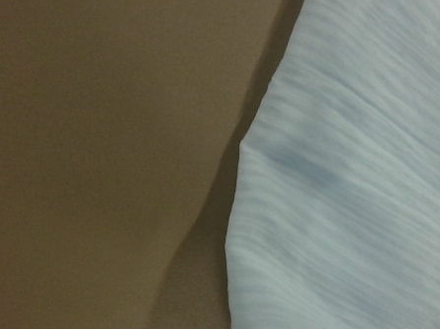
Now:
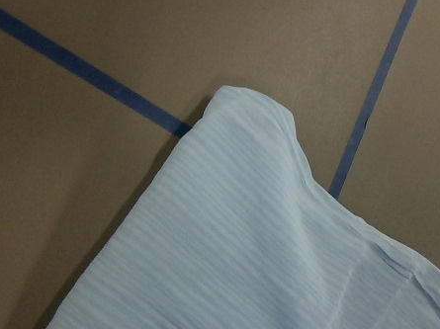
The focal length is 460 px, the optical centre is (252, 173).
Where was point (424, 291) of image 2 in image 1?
out of view
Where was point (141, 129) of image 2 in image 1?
out of view
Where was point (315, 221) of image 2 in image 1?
out of view
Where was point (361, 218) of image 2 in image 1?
out of view
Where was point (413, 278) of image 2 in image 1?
out of view
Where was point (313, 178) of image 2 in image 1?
out of view
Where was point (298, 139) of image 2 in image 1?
out of view
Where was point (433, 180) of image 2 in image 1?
out of view
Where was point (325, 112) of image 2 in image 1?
out of view
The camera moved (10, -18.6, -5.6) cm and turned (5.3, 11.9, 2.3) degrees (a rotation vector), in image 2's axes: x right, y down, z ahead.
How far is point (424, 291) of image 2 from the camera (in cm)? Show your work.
Match in image 1: out of view, so can't triangulate
Depth by eye ≈ 36.3 cm
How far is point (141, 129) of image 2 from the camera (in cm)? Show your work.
Match in image 1: out of view, so can't triangulate
Depth by eye ≈ 28.3 cm
